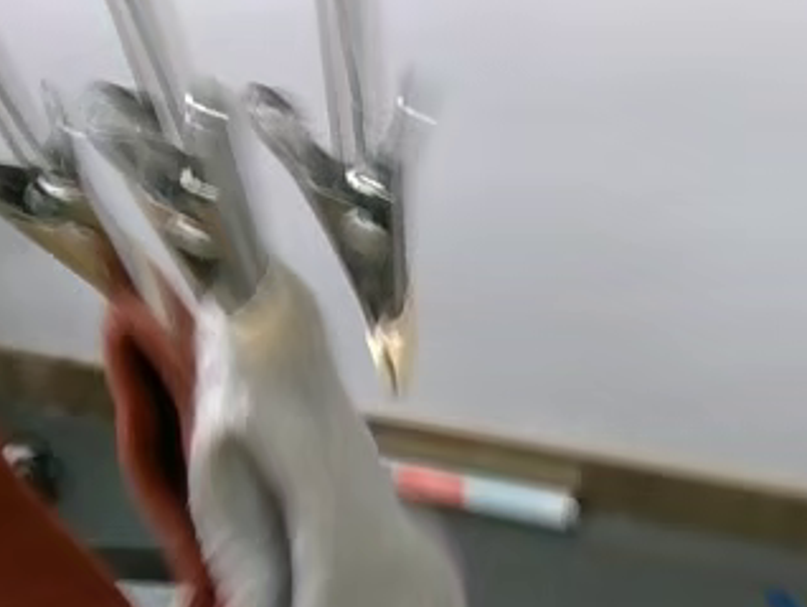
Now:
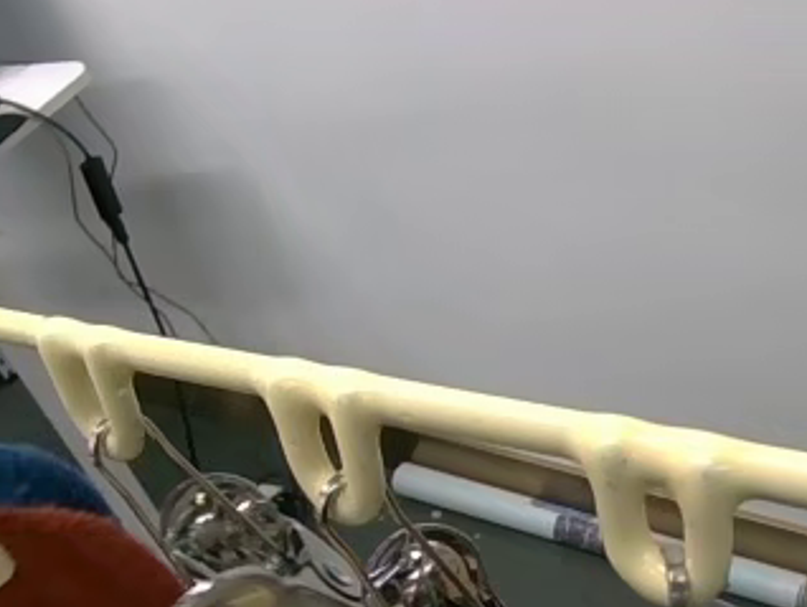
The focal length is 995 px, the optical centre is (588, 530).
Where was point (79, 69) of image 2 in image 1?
out of view
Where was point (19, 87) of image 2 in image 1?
out of view
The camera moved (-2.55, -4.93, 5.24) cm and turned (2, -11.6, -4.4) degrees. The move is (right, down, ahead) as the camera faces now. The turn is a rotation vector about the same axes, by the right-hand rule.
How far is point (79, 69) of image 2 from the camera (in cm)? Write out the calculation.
Same point in image 1: out of view, so can't triangulate
Depth ~ 98.7 cm
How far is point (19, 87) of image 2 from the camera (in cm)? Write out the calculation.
Same point in image 1: out of view, so can't triangulate
Depth ~ 98.2 cm
